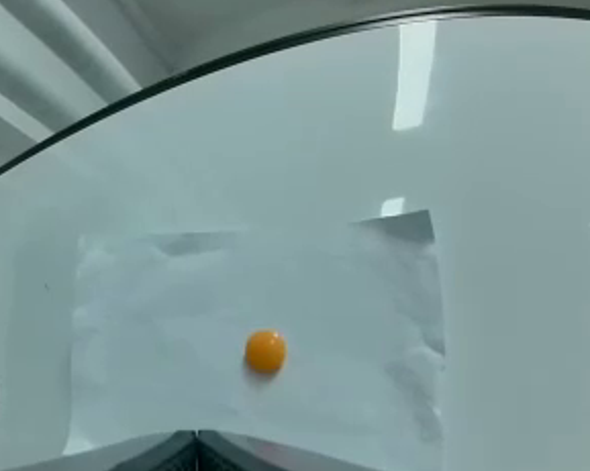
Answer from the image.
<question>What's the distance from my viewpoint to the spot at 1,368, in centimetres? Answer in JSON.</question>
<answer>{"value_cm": 24.8}</answer>
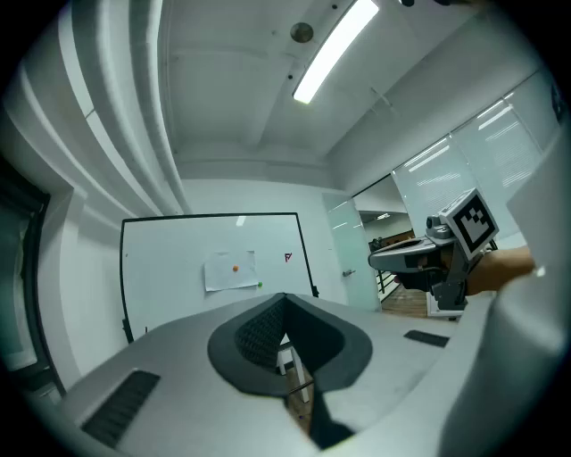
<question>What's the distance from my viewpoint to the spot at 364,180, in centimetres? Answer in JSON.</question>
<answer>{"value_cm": 246.5}</answer>
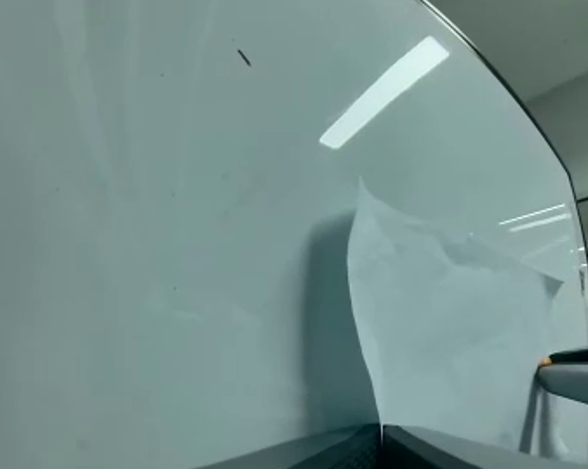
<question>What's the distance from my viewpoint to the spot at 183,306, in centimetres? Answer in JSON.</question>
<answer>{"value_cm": 8.1}</answer>
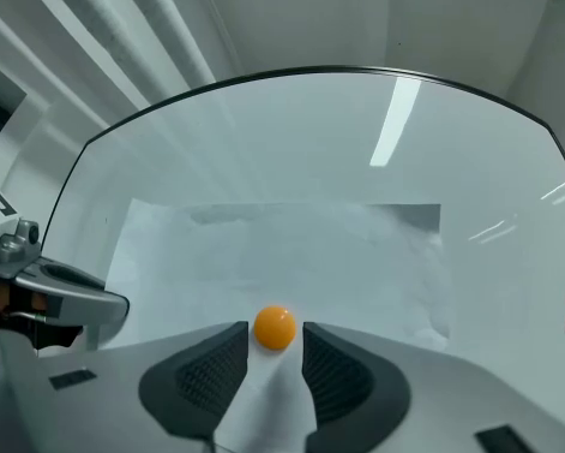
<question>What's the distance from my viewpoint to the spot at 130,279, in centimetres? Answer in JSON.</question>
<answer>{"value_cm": 14.9}</answer>
